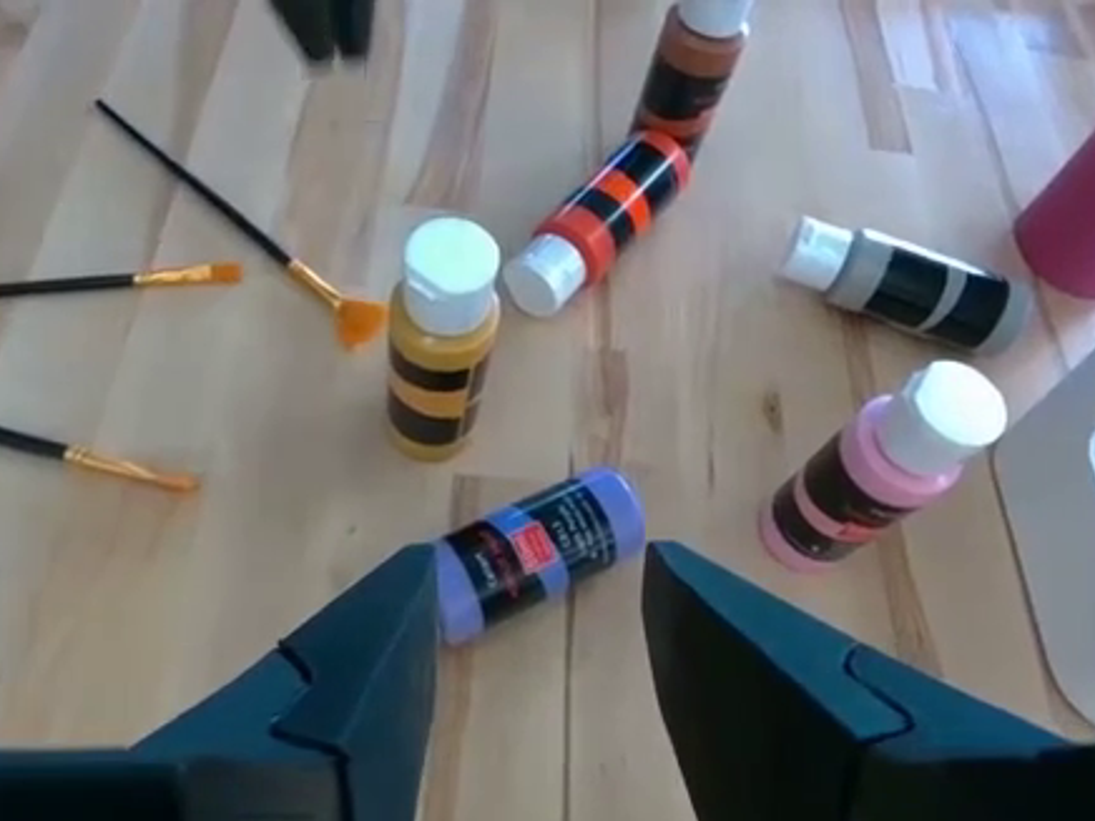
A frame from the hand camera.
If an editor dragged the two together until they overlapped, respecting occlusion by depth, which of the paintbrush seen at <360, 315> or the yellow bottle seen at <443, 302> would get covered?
The paintbrush
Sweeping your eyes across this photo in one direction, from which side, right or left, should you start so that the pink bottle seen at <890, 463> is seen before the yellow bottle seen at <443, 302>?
Right
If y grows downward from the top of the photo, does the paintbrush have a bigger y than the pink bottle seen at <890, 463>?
No
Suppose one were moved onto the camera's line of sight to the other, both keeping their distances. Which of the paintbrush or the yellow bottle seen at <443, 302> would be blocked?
The paintbrush
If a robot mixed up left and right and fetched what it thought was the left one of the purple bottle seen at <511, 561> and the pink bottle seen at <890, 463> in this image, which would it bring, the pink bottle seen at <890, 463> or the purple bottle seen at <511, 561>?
The pink bottle
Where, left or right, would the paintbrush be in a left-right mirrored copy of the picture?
Right
